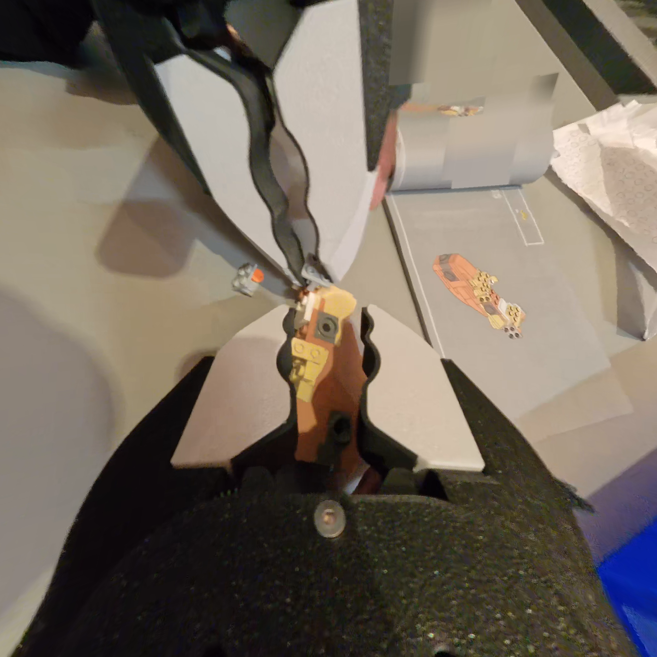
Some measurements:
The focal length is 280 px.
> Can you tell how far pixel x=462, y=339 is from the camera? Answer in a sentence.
Pixel x=462, y=339 sits 7.0in from the camera.
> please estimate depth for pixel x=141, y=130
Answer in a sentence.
The camera is separated from pixel x=141, y=130 by 7.6in.
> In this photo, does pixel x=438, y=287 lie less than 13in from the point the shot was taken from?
yes
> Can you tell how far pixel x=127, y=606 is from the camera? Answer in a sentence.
Relative to the camera, pixel x=127, y=606 sits at a depth of 1.6in.
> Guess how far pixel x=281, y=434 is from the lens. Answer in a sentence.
Pixel x=281, y=434 sits 2.7in from the camera.
